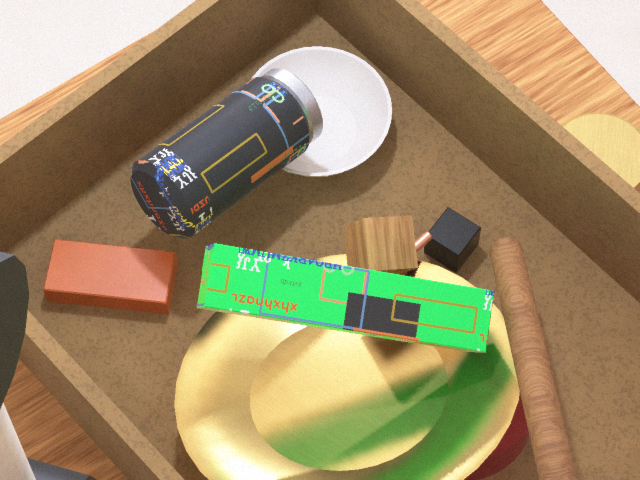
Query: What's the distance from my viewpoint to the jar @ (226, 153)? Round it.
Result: Roughly 4 ft from the viewpoint.
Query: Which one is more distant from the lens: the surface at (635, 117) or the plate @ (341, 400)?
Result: The surface at (635, 117).
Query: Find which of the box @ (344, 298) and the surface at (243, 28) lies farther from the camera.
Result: the surface at (243, 28)
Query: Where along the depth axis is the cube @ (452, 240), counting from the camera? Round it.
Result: About 4 ft from the camera.
